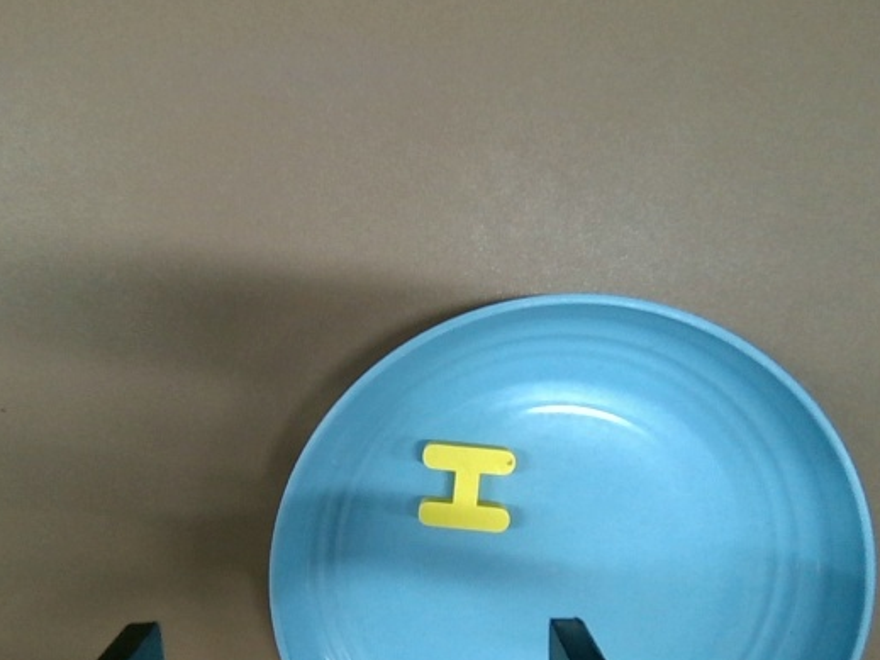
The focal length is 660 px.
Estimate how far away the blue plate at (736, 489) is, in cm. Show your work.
Real span ≈ 19.2 cm
Opposite edges: (270, 592), (860, 486)
Span in the image = √((860 - 270)² + (592 - 486)²) = 599 px
Depth = focal length × real span / span in the image = 660 × 19.2 / 599 = 21.2 cm
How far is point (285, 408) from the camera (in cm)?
23.4
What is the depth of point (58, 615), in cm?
24.9
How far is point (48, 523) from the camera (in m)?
0.244
